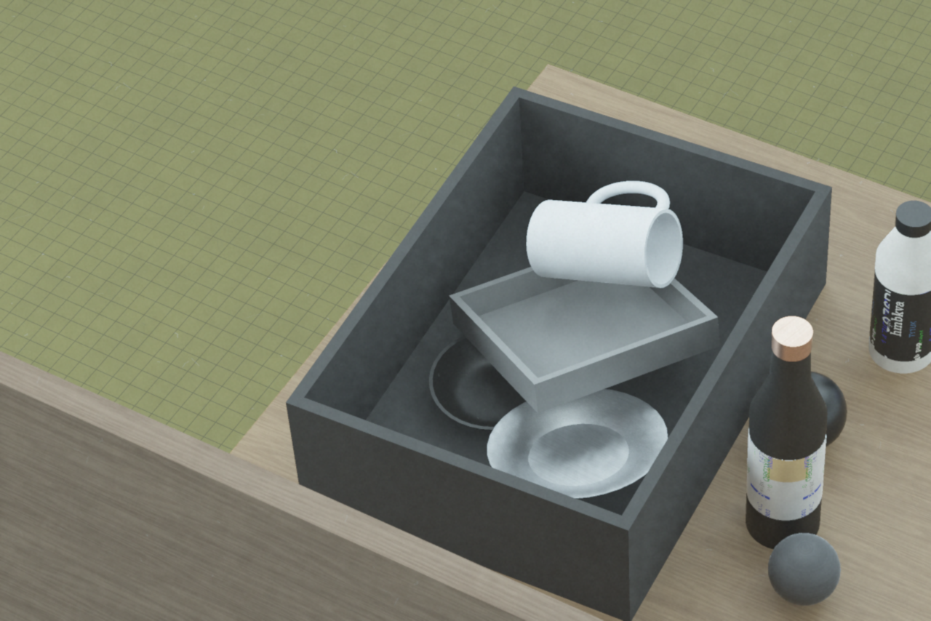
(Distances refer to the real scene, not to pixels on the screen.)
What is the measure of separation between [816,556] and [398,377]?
1.363 feet

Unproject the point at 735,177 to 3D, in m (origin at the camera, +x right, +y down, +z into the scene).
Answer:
(0.230, -0.114, 2.315)

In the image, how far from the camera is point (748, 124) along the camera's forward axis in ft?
11.054

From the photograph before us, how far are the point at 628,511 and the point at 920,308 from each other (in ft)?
1.123

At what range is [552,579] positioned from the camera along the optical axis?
2.150 m

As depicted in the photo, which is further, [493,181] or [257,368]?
[257,368]

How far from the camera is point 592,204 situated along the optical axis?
7.524 ft

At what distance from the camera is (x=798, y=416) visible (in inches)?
81.44

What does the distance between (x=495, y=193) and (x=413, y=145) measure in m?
0.987

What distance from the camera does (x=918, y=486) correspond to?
2.217m

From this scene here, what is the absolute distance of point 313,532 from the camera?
152.8cm

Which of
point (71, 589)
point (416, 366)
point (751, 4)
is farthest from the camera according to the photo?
point (751, 4)

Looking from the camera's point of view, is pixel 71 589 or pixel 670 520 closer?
pixel 71 589

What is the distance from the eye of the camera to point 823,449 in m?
2.113

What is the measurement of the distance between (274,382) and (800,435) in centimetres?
115.4

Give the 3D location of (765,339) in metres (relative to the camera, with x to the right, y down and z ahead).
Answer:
(0.247, 0.024, 2.243)

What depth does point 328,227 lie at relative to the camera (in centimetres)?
329.0
